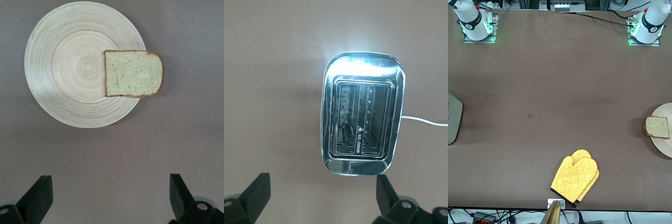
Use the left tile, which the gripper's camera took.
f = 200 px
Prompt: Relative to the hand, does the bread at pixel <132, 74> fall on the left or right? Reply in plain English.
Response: Going by the photo, right.

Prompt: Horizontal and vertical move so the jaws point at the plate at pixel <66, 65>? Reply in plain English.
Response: Slide 13.9 cm left and 12.9 cm up.

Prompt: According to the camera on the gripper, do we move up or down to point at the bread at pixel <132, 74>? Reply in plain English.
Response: Up in the wrist-cam view.

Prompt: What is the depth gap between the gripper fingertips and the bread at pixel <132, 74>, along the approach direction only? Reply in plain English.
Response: 31.8 cm or so.

